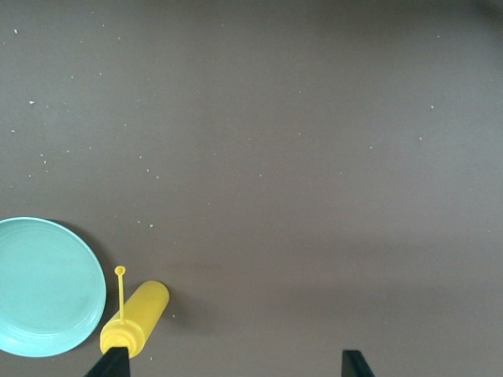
The sideways correction needed to align the end effector with the yellow squeeze bottle is 5.0 in to the left.
The axial distance from the jaws to the yellow squeeze bottle is 8.1 in.
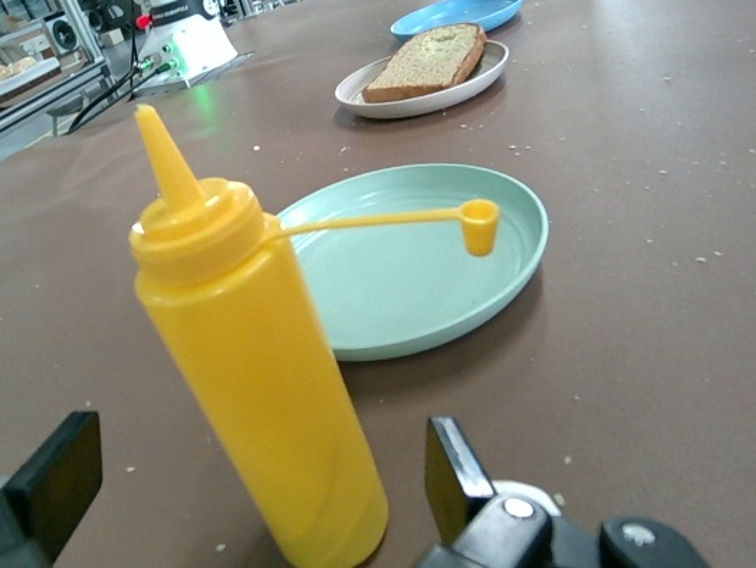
The sideways correction needed to align the end effector with the mint-green plate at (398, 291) is 2.7 in to the right.
The axial distance from the jaws to the mint-green plate is 6.8 in.
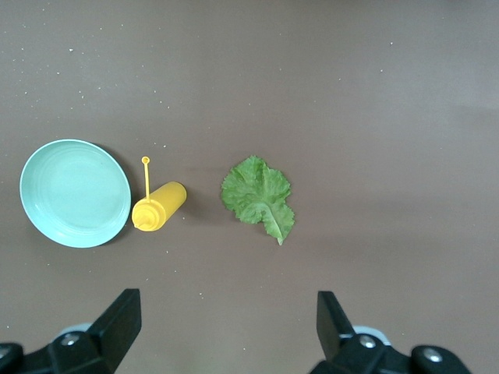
The sideways correction needed to align the end effector with the yellow squeeze bottle is 4.8 in to the left.
The axial distance from the jaws to the lettuce is 15.2 in.
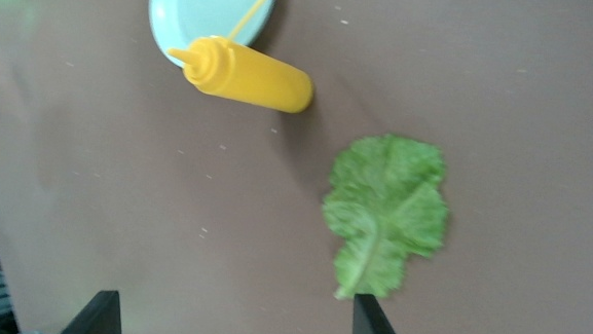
The sideways correction needed to align the end effector with the lettuce is 4.8 in to the right.
The axial distance from the jaws to the lettuce is 8.1 in.
